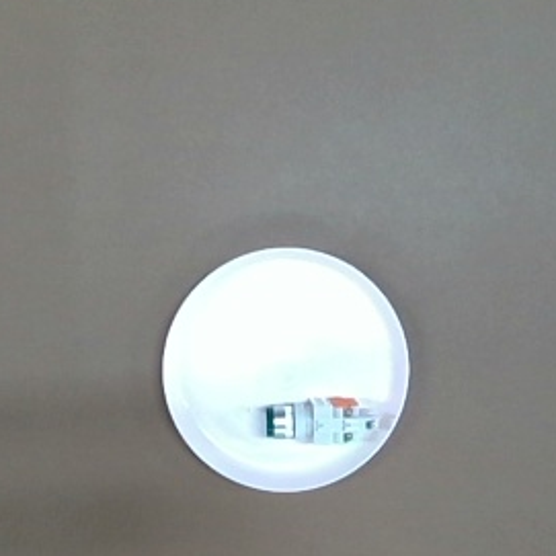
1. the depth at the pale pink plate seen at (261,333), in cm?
60.6 centimeters, roughly.
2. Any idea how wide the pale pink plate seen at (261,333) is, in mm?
roughly 187 millimeters
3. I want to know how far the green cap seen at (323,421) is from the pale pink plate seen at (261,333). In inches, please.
About 3.2 inches.
